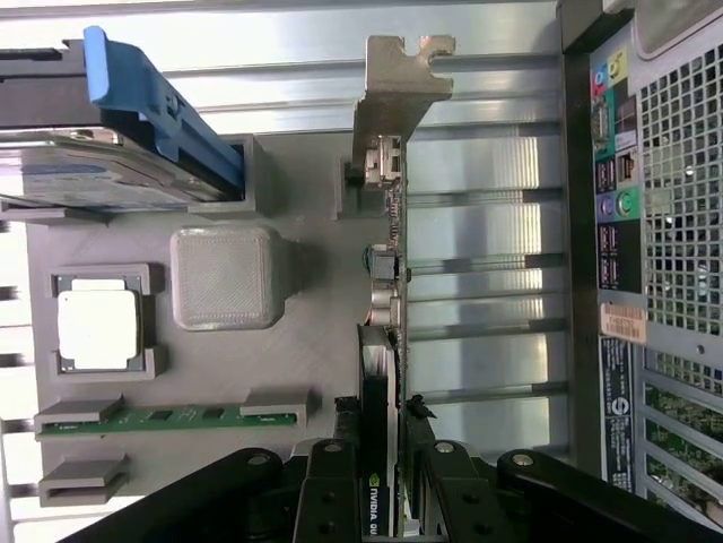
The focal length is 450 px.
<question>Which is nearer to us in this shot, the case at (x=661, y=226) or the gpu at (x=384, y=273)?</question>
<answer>The gpu, I think.</answer>
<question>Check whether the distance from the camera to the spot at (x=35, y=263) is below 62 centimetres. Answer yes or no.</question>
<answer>yes</answer>
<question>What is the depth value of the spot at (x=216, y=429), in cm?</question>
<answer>That's 23.6 centimetres.</answer>
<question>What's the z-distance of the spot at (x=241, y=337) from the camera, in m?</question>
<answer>0.262 metres, roughly.</answer>
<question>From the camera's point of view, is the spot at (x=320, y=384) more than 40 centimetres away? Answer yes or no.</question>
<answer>no</answer>
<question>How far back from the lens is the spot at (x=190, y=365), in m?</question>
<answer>About 0.261 metres.</answer>
